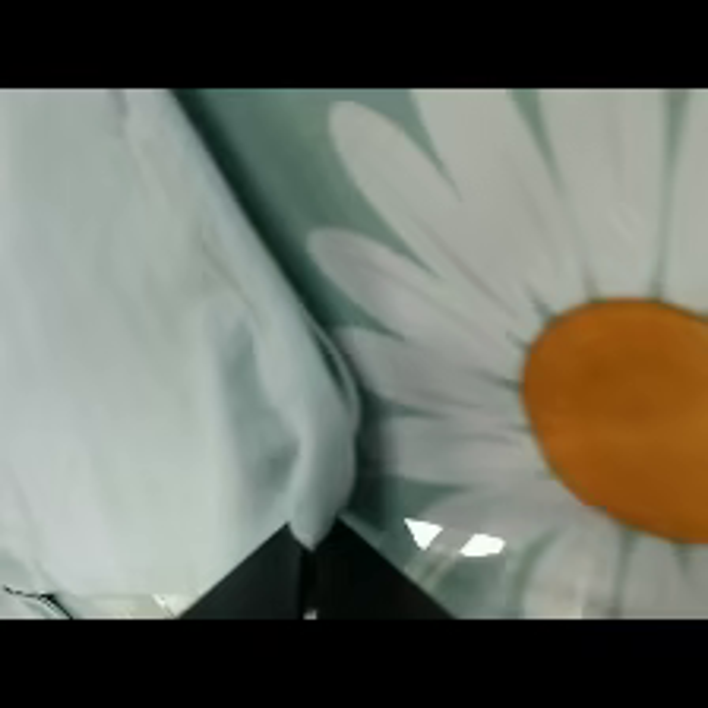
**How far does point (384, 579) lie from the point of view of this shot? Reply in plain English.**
Point (384, 579) sits 0.144 m from the camera.

